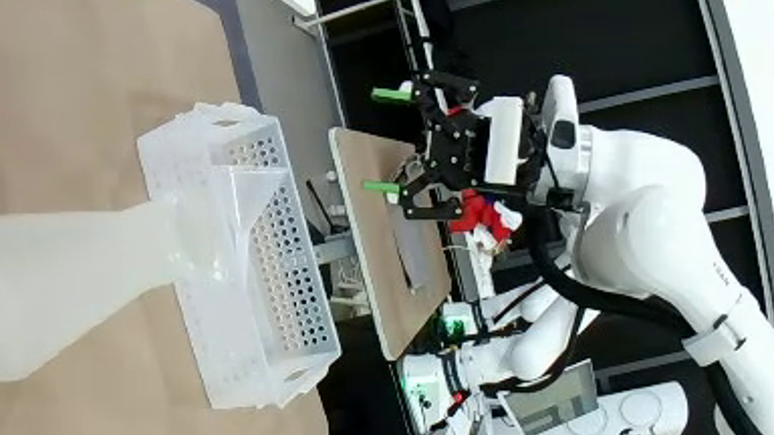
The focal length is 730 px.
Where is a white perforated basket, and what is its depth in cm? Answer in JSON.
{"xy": [287, 323], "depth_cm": 84.8}
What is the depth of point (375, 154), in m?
2.074
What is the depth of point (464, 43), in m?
4.713
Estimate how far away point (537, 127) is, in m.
0.654
